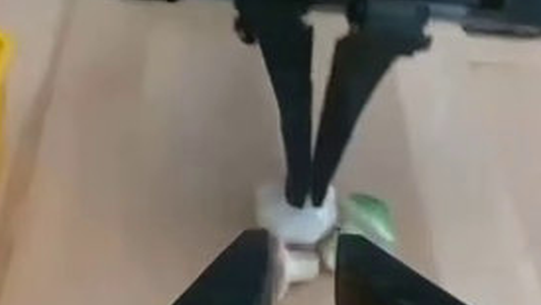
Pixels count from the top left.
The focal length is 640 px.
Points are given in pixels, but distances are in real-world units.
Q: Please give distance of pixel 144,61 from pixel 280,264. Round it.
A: approx. 15 cm
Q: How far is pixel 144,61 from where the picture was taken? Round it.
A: approx. 35 cm
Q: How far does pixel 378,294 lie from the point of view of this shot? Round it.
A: approx. 8 cm
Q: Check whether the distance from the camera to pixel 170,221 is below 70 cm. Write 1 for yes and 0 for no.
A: 1
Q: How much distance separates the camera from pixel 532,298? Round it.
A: approx. 29 cm
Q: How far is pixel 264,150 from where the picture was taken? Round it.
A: approx. 32 cm
